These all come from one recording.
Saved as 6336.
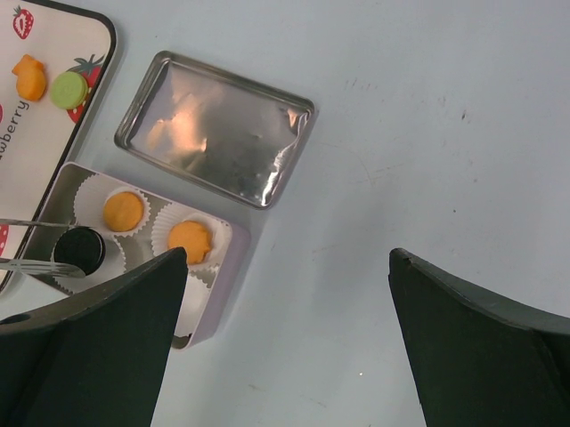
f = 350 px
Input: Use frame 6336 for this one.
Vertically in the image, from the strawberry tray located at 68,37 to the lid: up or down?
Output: Down.
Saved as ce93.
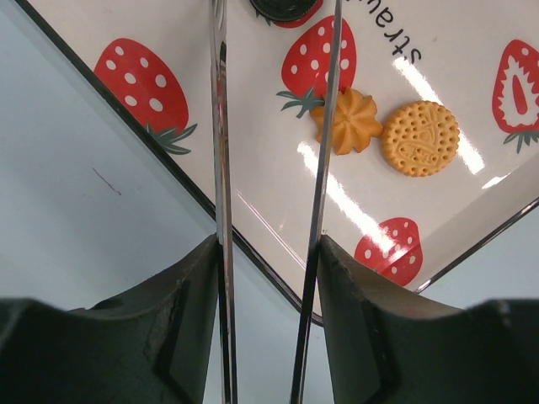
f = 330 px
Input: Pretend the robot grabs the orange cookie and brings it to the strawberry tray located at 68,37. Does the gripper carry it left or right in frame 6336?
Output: Left.
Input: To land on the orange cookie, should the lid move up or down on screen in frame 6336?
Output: Down.
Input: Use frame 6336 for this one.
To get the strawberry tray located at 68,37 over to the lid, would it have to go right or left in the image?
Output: Right.
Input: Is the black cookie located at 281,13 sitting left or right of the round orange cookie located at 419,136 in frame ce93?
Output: Left.
